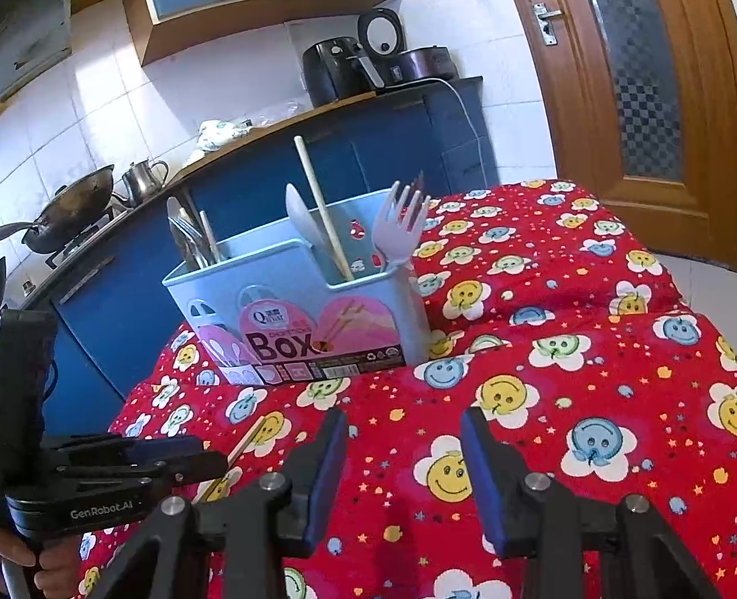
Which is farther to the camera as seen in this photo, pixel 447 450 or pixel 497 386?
pixel 497 386

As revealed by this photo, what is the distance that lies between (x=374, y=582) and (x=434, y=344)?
18.9 cm

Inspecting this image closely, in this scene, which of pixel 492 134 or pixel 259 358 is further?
pixel 492 134

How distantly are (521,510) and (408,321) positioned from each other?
165 mm

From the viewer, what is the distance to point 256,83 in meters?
1.141

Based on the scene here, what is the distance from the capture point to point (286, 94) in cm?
123.3

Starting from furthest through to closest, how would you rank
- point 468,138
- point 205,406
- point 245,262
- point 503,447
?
point 468,138, point 205,406, point 245,262, point 503,447

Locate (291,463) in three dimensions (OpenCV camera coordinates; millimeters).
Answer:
(-22, 44, 86)

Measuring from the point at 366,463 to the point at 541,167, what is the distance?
1490mm

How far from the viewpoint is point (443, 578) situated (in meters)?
0.106

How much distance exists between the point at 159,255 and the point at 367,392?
632mm

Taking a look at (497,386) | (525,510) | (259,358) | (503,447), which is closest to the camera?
(525,510)

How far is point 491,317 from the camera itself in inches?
10.18

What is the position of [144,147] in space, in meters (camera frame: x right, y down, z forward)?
(-0.784, -0.538, 0.934)

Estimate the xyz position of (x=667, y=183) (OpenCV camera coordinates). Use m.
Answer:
(1.082, -0.468, 0.872)

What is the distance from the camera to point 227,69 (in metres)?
1.048

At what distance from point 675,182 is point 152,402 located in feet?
5.140

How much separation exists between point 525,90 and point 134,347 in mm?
1557

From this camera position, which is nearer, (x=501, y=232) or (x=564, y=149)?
(x=501, y=232)

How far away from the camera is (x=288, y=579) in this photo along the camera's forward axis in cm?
12.7

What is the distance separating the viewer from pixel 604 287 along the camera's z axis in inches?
8.79

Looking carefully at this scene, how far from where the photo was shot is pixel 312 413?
22.4 centimetres

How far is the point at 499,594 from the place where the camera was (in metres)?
0.091
